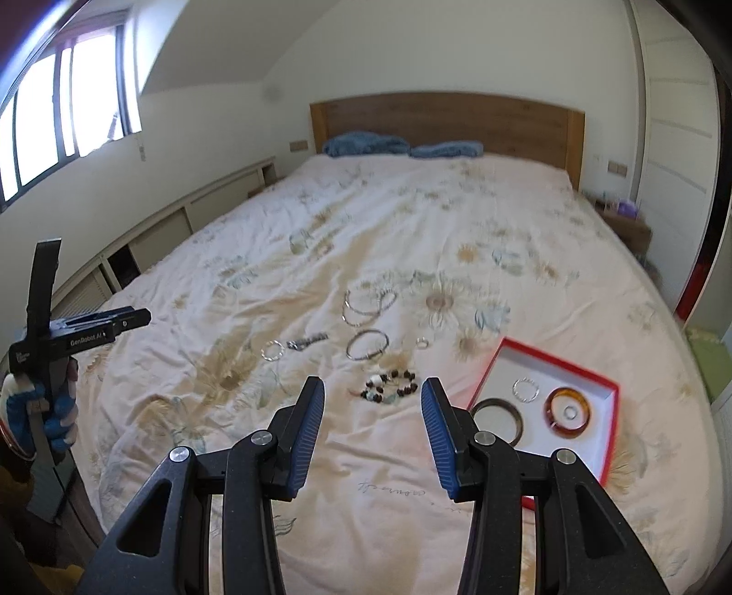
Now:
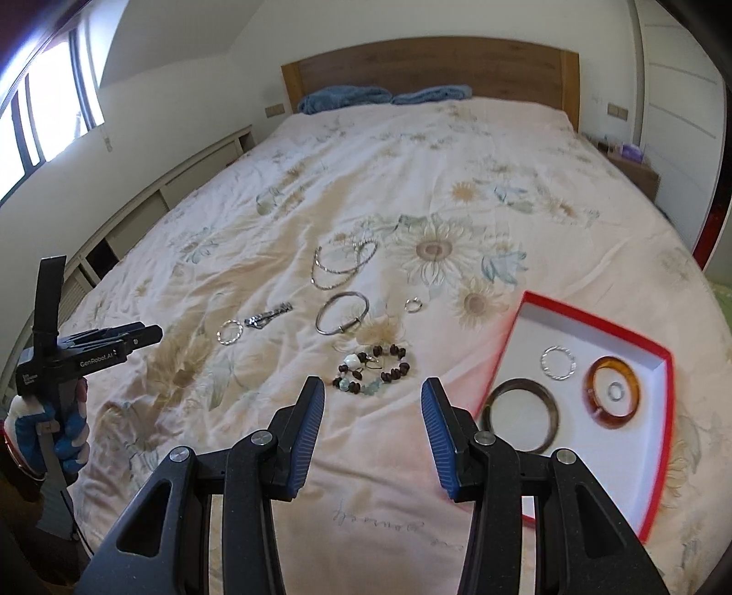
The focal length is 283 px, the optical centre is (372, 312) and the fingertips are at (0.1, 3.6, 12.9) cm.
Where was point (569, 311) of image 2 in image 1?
[537, 354]
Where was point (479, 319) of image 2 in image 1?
[469, 356]
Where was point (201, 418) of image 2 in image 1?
[249, 415]
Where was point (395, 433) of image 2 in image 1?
[406, 432]
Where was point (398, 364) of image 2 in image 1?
[409, 384]
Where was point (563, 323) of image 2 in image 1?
[531, 362]
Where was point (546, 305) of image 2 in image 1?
[519, 348]
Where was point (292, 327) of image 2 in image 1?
[328, 352]
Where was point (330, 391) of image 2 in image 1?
[357, 399]
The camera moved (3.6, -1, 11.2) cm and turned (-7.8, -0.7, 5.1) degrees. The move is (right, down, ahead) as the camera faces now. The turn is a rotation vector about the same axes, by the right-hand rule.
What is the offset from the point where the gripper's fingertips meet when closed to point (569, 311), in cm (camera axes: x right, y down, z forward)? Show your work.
In image 1: (537, 354)
Lens distortion: too large to triangulate
Depth ≈ 24.2 cm
Right of the camera ≈ 20.4 cm
Down from the camera ≈ 0.0 cm
Offset = (right, down, depth) - fingertips = (20.4, 0.0, 24.2) - (0.1, 3.6, 12.9) = (20.3, -3.6, 11.3) cm
Between the fingers? no
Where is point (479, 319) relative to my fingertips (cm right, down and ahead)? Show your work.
In image 1: (469, 356)
Lens distortion: too large to triangulate
Depth ≈ 29.2 cm
Right of the camera ≈ 11.6 cm
Down from the camera ≈ 0.8 cm
Offset = (right, down, depth) - fingertips = (11.6, 0.8, 29.2) - (0.1, 3.6, 12.9) = (11.5, -2.8, 16.3) cm
Between the fingers? no
